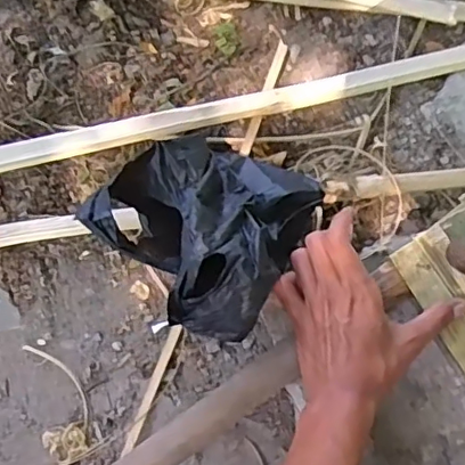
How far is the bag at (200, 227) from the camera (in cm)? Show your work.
Edge pixels: (81, 204), (260, 311)
True span ≈ 19.0 cm
Span in pixels = √((260 - 81)² + (311 - 204)²) = 209 px
Focal length ≈ 640 px
Distance = focal length × true span / span in pixels = 640 × 19.0 / 209 = 58.2 cm
